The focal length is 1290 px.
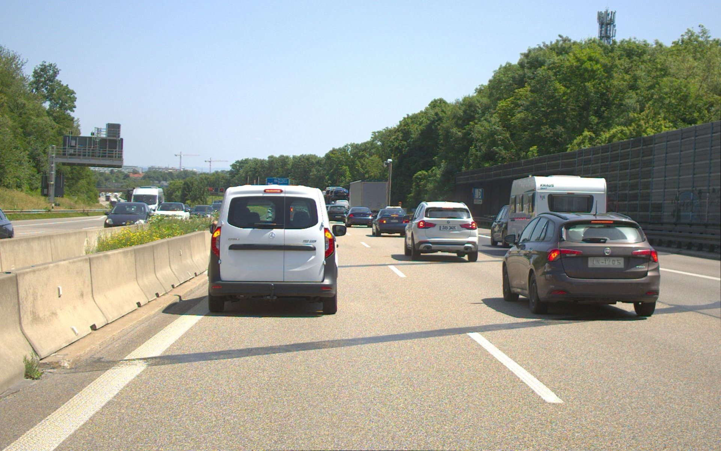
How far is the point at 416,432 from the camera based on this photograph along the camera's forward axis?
28.4 feet

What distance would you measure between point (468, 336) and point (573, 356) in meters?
2.07

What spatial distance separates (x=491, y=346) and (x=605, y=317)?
4680 mm

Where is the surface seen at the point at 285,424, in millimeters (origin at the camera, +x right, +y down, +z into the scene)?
(-502, 1404, 8949)

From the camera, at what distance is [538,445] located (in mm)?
8181

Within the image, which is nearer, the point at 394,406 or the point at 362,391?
the point at 394,406

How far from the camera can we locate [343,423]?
29.5 ft

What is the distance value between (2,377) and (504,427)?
387cm

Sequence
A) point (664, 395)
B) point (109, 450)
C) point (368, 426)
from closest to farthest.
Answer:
point (109, 450), point (368, 426), point (664, 395)

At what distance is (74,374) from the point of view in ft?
36.8

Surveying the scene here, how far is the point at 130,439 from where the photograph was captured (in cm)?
834

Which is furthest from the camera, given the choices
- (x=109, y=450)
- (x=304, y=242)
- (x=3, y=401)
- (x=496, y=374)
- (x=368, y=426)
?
(x=304, y=242)

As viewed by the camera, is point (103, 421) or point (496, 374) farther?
point (496, 374)

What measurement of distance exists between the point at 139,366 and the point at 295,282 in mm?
4976

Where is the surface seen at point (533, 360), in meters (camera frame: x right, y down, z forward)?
(1.75, 1.39, 12.89)

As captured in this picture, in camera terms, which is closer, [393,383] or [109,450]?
[109,450]

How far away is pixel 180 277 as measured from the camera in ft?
70.1

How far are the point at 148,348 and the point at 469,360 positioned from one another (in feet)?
11.0

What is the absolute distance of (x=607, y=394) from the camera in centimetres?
1060

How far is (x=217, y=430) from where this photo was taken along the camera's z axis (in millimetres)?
8671

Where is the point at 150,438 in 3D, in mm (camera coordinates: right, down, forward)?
(-1356, 1405, 8384)

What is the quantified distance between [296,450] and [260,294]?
873 cm

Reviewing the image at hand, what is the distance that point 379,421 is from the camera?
357 inches
